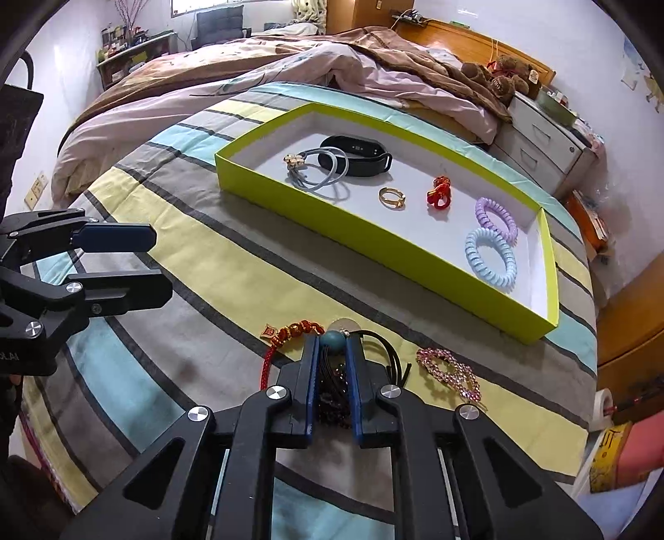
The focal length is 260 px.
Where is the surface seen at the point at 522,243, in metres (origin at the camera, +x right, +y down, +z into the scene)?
(0.193, -0.036, 0.202)

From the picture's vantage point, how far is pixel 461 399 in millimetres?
127

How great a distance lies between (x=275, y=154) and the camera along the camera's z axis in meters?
0.22

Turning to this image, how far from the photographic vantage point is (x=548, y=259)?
158mm

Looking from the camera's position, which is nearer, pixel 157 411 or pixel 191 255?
pixel 157 411

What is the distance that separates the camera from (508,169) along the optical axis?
27.5 centimetres

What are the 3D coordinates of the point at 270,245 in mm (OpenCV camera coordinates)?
(-40, -22, 169)

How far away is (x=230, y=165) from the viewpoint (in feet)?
0.53

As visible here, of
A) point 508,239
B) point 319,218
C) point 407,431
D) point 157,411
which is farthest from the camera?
point 508,239

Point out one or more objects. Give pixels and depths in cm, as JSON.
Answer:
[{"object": "lime-green tray", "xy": [374, 241], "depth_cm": 15.2}, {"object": "teal bead", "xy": [334, 339], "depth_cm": 12.1}]

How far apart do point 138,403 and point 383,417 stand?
13.5 centimetres

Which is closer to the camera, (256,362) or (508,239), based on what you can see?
(256,362)

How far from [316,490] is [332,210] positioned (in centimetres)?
15.6

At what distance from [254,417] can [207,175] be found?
0.697ft

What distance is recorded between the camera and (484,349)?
0.14m

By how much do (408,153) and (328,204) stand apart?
0.496ft

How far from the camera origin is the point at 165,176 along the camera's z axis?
0.20 meters

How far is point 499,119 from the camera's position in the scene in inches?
30.73
